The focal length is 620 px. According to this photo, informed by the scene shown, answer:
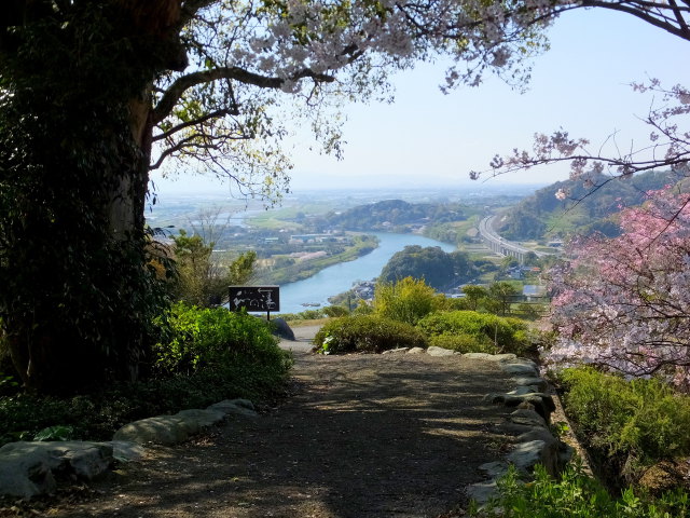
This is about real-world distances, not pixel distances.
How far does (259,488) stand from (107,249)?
288 cm

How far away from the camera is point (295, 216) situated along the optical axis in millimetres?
45531

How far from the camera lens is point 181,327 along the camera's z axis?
719 centimetres

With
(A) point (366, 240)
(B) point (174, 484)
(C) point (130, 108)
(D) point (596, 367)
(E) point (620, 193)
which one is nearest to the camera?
(B) point (174, 484)

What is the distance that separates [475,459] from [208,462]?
1.78 meters

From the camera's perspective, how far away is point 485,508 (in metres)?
2.93

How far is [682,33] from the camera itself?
3.03m

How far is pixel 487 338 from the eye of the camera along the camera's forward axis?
34.0 feet

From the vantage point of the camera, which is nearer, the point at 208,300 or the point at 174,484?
the point at 174,484

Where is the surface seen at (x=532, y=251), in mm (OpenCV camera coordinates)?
(5262, -197, 17562)

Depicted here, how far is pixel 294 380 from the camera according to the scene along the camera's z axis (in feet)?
24.3

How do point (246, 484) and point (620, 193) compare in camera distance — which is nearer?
point (246, 484)

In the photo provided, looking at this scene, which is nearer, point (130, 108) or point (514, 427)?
point (514, 427)

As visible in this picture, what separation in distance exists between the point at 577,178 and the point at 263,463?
2.83 meters

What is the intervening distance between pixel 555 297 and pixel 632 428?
7.39 ft

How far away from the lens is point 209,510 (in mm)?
3113

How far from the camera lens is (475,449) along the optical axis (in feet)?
14.6

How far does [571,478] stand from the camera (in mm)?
3137

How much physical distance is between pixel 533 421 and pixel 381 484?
6.33ft

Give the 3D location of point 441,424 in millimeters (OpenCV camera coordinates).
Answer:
(803, 1377, 5195)

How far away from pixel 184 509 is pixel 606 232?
725 centimetres

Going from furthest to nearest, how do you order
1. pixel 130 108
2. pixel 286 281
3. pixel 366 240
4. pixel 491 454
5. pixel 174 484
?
pixel 366 240, pixel 286 281, pixel 130 108, pixel 491 454, pixel 174 484

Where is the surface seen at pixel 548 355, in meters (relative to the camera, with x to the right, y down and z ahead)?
(1.78, 0.85, 5.48)
